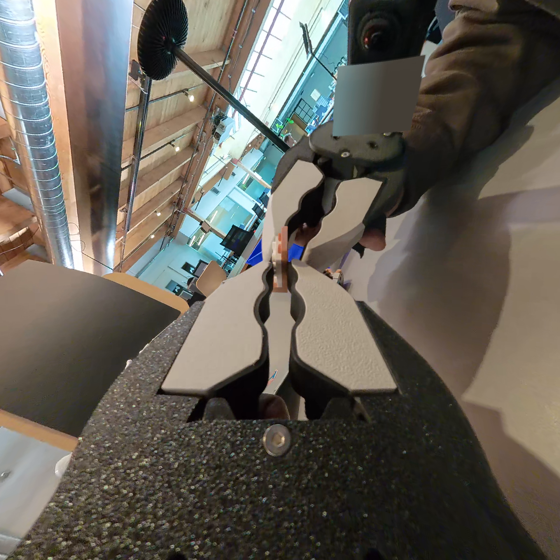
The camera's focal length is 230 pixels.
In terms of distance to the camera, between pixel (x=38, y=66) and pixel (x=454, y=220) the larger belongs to pixel (x=38, y=66).
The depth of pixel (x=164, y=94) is 13.6 feet.
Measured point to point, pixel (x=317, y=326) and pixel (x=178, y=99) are 20.1 feet apart.
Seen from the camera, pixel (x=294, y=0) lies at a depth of 15.3 feet.
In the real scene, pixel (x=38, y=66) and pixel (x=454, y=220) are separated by 8.4 feet, point to point.
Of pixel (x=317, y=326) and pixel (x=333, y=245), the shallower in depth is pixel (x=317, y=326).
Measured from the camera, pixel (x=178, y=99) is 15.2 feet away.
